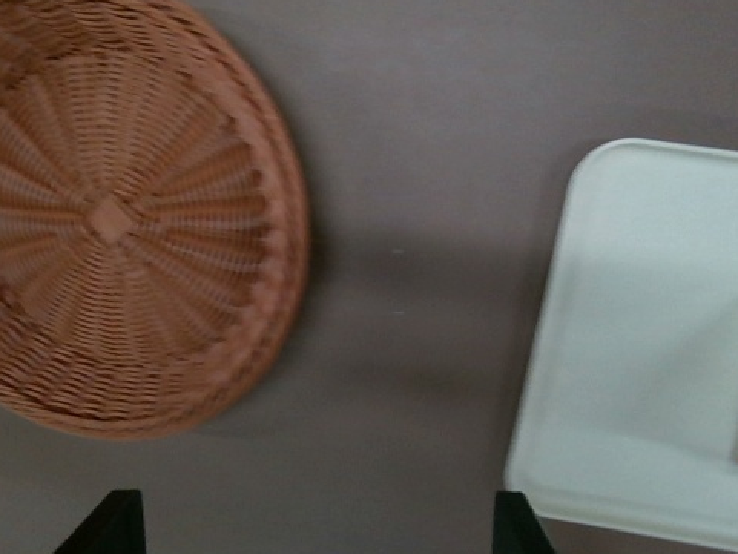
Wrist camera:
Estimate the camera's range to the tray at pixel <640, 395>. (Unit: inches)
Approx. 15.8 inches.
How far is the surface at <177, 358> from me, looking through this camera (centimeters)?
Approx. 42.7 centimeters.
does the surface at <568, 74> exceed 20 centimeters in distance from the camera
Yes.
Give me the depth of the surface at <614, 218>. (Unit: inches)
Approx. 14.9 inches.
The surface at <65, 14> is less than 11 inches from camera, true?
No.
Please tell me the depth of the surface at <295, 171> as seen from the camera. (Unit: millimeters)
Approx. 351 millimeters.
